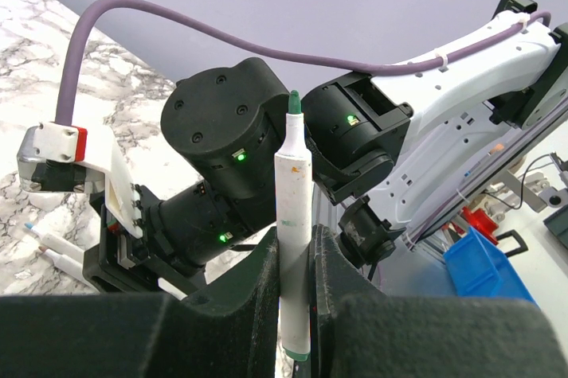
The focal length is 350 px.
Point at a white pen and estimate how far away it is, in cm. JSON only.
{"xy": [293, 182], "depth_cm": 11.3}
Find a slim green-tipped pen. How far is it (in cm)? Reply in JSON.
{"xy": [291, 103], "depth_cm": 11.5}
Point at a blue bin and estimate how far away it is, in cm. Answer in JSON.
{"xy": [483, 274], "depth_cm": 79.8}
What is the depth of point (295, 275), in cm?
12.2
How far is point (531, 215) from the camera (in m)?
2.599
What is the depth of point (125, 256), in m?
0.206
